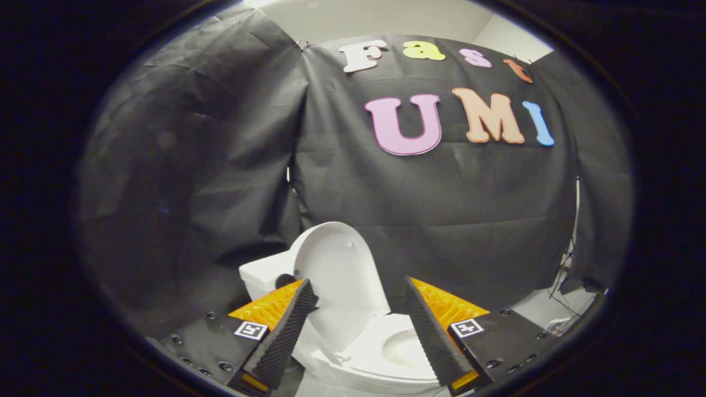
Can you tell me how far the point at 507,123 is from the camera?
0.560 metres

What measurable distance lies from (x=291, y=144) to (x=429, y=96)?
2.070 feet

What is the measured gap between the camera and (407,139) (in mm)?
693

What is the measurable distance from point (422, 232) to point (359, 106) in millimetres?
662

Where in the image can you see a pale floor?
(542,308)

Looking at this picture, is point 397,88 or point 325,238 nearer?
point 325,238

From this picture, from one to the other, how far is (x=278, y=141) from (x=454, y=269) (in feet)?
3.039

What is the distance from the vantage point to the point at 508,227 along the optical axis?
1.943 ft

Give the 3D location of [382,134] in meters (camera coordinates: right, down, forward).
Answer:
(0.116, -0.299, 0.720)

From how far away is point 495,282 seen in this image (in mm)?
604

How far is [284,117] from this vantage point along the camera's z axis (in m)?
0.675

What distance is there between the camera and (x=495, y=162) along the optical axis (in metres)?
0.601

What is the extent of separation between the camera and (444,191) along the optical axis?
26.19 inches

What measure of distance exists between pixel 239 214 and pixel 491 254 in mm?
953

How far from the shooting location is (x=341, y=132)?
0.770 meters

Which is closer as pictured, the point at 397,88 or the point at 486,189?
the point at 486,189

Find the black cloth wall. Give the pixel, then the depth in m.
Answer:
(437, 225), 0.676 m

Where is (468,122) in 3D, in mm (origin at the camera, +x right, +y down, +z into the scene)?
(461, -365, 612)
